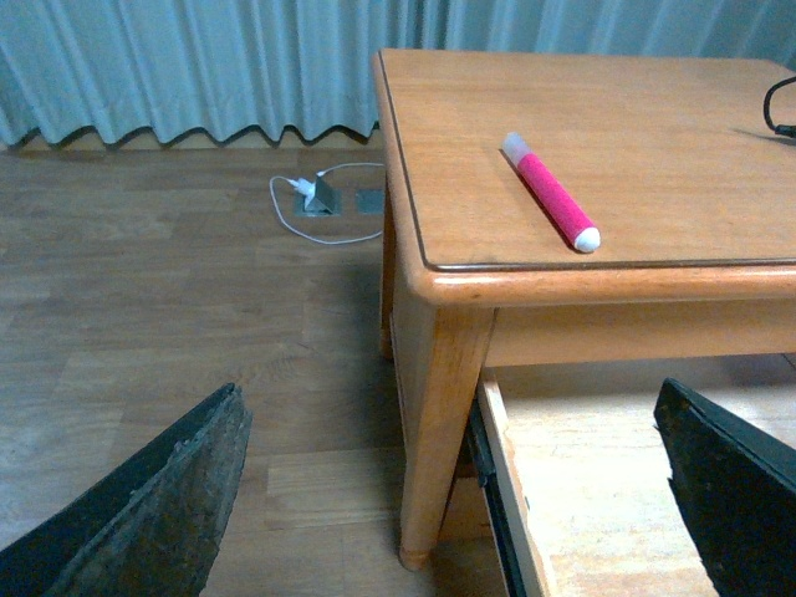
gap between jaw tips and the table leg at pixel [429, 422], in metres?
0.285
